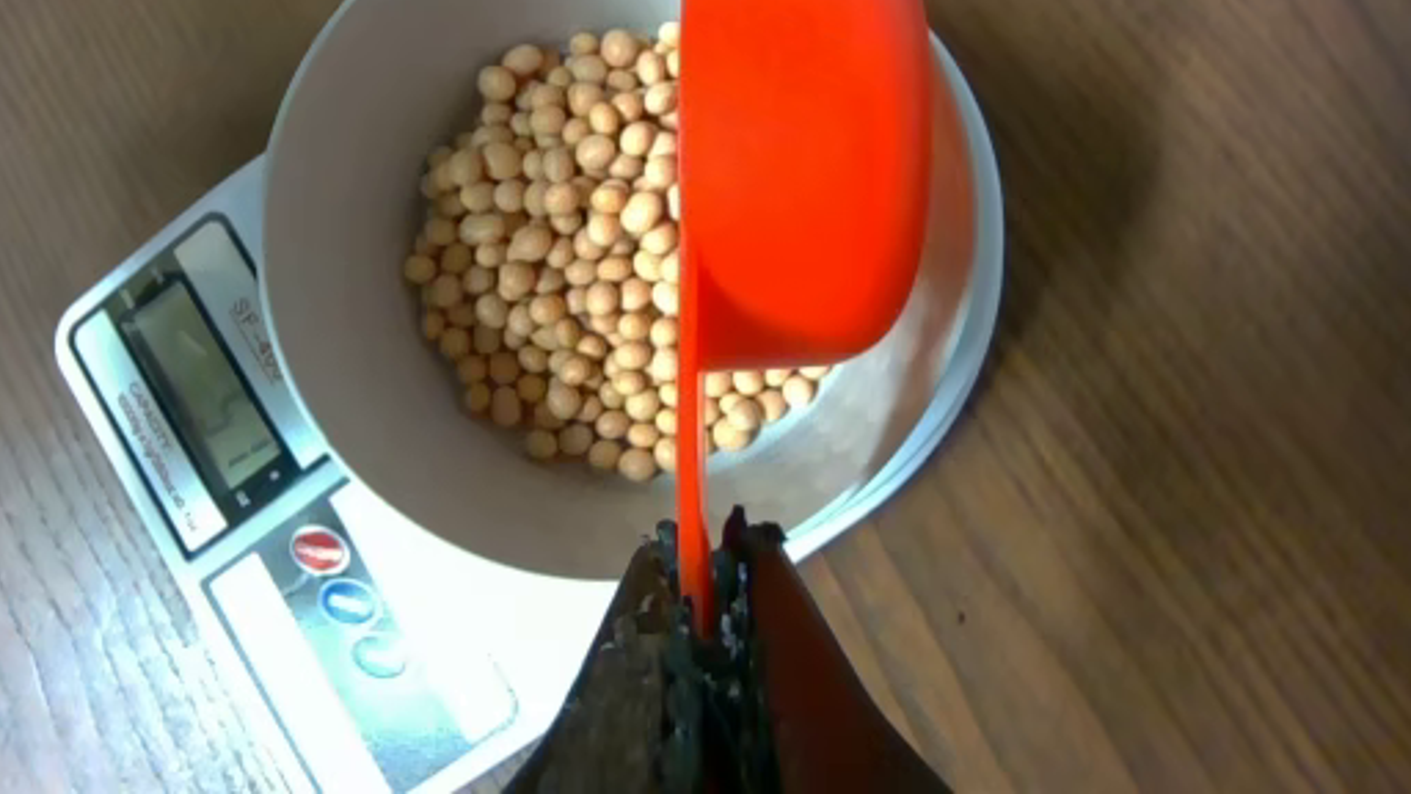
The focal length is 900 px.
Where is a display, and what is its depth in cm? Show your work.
Pixel: (216, 417)
Edges: (148, 301), (252, 476)
Size in the image = sqrt((252 - 148)^2 + (476 - 301)^2) = 204 px
Actual size: about 5.2 cm
Distance from the camera = focal length * actual size / size in the image = 900 * 5.2 / 204 = 22.9 cm
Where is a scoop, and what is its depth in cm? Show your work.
Pixel: (806, 37)
Edges: (682, 268), (914, 274)
Size in the image = sqrt((914 - 682)^2 + (274 - 268)^2) = 232 px
Actual size: about 2.6 cm
Distance from the camera = focal length * actual size / size in the image = 900 * 2.6 / 232 = 10.1 cm
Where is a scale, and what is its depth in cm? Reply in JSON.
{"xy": [400, 646], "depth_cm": 20.6}
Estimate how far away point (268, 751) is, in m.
0.224
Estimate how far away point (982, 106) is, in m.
0.225
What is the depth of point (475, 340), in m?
0.181
